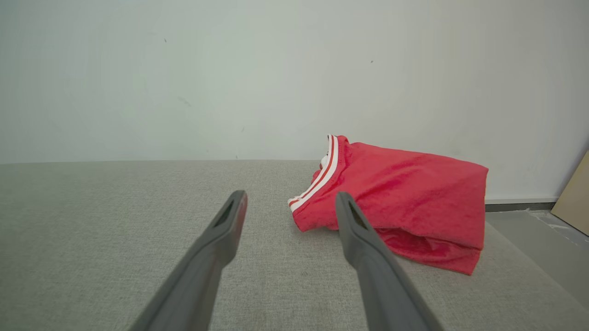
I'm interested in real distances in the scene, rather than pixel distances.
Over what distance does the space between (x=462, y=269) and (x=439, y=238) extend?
0.157 ft

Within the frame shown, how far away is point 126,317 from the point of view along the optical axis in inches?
7.16

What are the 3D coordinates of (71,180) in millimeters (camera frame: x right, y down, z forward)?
(-411, 22, 397)

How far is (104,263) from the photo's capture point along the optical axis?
8.95 inches

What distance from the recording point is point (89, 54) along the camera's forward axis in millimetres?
595

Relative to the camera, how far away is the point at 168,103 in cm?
67.3

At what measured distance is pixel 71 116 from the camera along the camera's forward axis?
26.45 inches

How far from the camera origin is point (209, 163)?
45.2 cm

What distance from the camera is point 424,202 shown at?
9.33 inches

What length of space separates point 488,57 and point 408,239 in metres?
0.771

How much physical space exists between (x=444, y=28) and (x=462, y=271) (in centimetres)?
70.0

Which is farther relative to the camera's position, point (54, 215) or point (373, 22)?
point (373, 22)

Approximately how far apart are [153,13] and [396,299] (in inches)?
30.65

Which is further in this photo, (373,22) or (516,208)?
(516,208)

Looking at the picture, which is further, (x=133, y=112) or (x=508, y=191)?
(x=508, y=191)

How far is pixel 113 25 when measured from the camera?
1.865ft

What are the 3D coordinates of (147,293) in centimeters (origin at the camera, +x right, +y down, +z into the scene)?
(-13.3, 11.4, 20.0)
